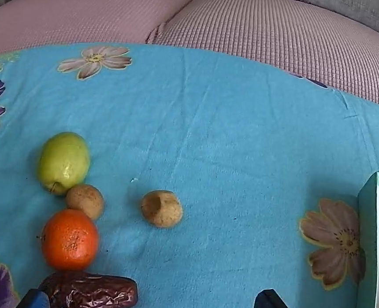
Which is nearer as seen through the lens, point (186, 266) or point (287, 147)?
point (186, 266)

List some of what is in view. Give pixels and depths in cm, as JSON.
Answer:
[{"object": "green-rimmed white tray", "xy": [371, 268], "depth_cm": 12.8}, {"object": "green fruit", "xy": [63, 161], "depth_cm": 17.0}, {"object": "dark date", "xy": [89, 301], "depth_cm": 11.2}]

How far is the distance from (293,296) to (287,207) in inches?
2.49

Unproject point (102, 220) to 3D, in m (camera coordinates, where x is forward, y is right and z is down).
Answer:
(0.168, -0.058, 0.043)

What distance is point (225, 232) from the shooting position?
0.166 metres

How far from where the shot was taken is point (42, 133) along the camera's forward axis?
21.9cm

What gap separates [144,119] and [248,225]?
0.124 m

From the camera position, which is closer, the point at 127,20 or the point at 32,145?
the point at 32,145

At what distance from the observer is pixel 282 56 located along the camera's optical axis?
0.361 m

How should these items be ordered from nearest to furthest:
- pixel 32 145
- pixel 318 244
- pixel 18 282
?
pixel 18 282
pixel 318 244
pixel 32 145

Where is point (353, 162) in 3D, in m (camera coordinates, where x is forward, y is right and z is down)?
(0.217, 0.151, -0.001)

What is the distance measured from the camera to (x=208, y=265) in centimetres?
15.0

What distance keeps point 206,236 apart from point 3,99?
0.887ft

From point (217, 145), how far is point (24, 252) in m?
0.163

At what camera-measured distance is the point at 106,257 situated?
150 millimetres

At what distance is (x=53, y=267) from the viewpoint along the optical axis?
0.129 metres

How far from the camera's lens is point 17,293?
0.125m

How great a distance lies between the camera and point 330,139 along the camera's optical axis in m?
0.233
